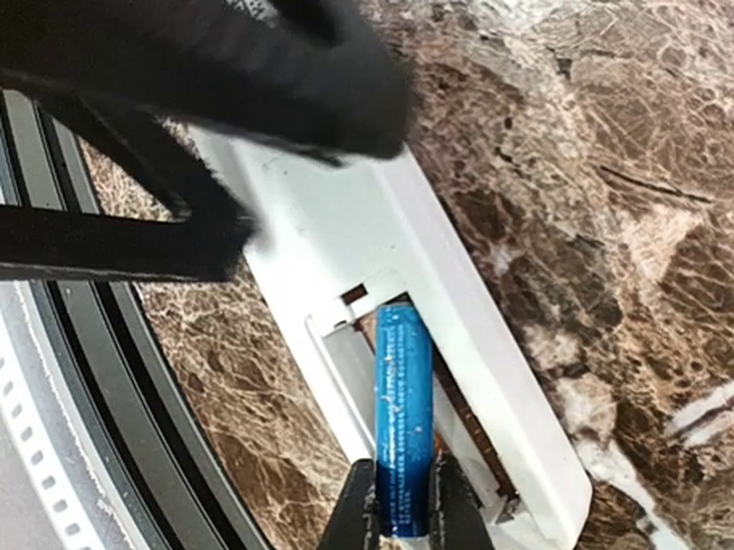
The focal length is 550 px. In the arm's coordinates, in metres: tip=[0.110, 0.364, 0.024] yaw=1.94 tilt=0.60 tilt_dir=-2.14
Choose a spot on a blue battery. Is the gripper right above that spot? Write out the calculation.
Blue battery: pixel (405, 431)
Going straight down, the gripper lands at: (404, 478)
Gap right in the picture ≈ 0.003 m
Gap up in the picture ≈ 0.013 m
Picture right, in the arm's axes = (cos(yaw), sin(yaw)) = (cos(1.94), sin(1.94)) = (-0.361, 0.933)
Picture up, in the arm's axes = (-sin(yaw), cos(yaw)) = (-0.933, -0.361)
Move = gap right × picture right + gap up × picture up = 0.003 × (-0.361, 0.933) + 0.013 × (-0.933, -0.361) = (-0.013, -0.002) m
Target = tip + move = (0.110, 0.364) + (-0.013, -0.002) = (0.097, 0.362) m
Length of the move = √((-0.013)² + (-0.002)²) = 0.013 m
Lined up (within 0.02 m)? 0.013 < 0.02, so yes
